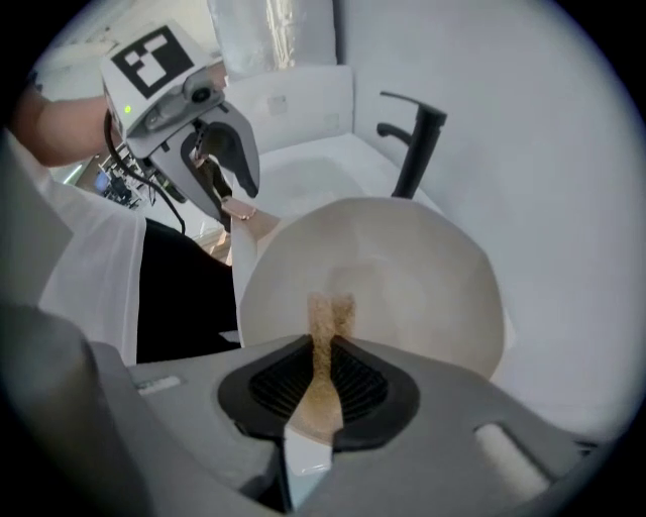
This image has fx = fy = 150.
Estimate the camera's range to point (x=436, y=181). Use inches. Number only.
10.1
Given the pan @ (x=415, y=284) and the thin brown scrub sponge @ (x=326, y=333), return the one farther from the camera.
pan
Which has the larger depth value, point (x=463, y=228) or point (x=461, y=285)?
point (x=463, y=228)
